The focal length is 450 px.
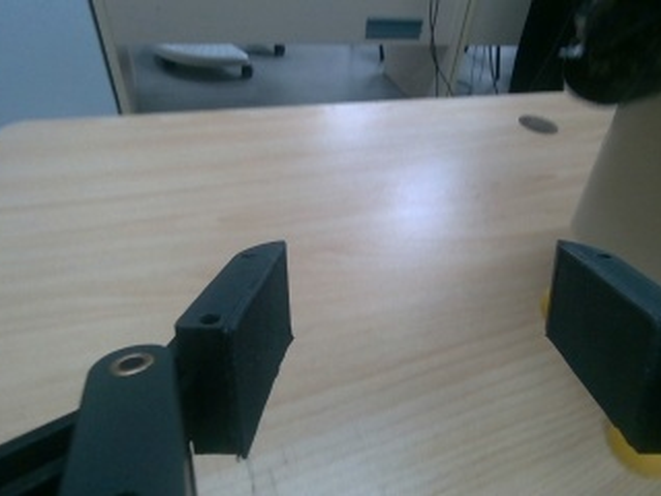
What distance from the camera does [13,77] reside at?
1294 millimetres

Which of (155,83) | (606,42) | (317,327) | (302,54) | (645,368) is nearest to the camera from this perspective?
(645,368)

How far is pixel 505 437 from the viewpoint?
22.7 cm

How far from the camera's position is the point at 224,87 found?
74.28 inches

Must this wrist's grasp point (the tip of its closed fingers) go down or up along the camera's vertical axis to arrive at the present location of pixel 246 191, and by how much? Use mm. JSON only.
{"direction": "up", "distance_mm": 54}

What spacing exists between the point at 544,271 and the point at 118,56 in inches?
55.90

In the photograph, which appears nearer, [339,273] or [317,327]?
[317,327]

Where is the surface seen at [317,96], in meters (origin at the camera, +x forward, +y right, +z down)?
(1.906, -0.052, -0.641)

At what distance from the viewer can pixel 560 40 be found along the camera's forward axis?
134.5cm

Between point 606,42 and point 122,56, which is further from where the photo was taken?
point 122,56

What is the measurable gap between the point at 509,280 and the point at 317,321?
0.476 ft

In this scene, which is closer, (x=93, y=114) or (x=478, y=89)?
(x=93, y=114)

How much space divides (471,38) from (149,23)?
108.4 centimetres

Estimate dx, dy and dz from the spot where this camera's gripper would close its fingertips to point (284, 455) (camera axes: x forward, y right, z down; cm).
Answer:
(10.4, -4.3, 9.1)

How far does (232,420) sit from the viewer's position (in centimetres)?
7.6

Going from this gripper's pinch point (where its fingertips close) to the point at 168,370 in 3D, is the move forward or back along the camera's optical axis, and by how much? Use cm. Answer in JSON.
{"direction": "back", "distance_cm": 4.3}

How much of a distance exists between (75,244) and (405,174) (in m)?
0.268

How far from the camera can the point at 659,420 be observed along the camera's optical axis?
6.6 centimetres

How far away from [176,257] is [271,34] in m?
1.312

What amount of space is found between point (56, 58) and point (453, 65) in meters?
1.274

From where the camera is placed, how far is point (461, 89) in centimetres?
206.2

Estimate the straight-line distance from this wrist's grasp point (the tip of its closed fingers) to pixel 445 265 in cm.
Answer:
22.1

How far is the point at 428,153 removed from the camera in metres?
0.448

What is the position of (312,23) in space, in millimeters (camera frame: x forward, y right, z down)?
(1442, -53, -717)

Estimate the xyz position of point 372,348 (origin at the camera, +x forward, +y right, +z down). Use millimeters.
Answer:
(265, 26, 59)

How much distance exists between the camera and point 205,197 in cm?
36.7

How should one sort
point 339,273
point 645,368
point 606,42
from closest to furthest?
point 645,368 < point 606,42 < point 339,273
